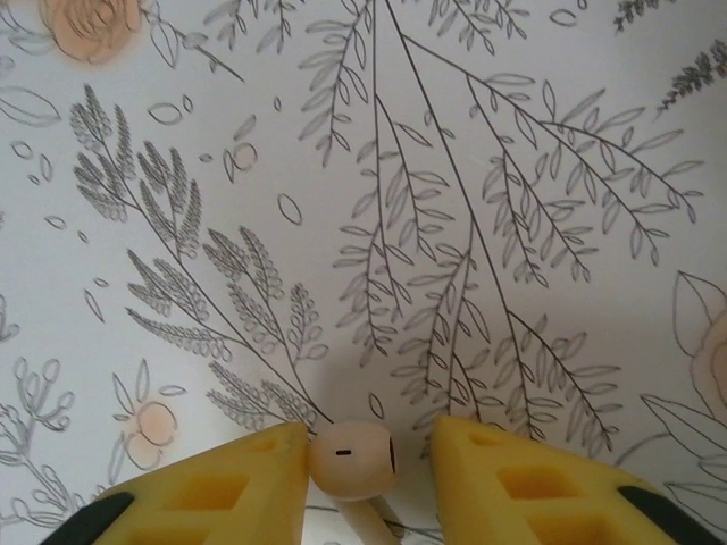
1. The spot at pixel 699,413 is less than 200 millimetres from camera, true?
Yes
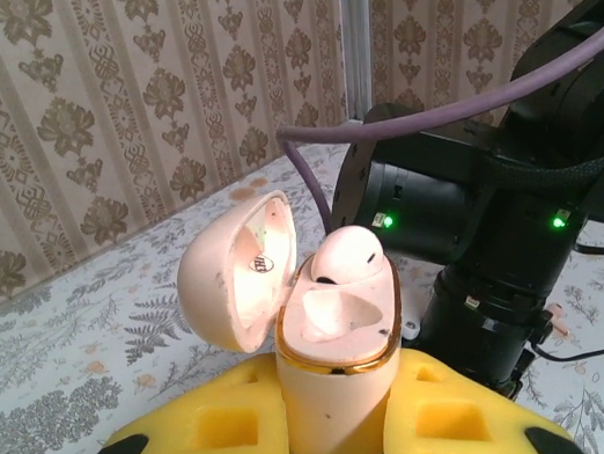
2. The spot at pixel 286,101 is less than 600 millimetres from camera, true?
No
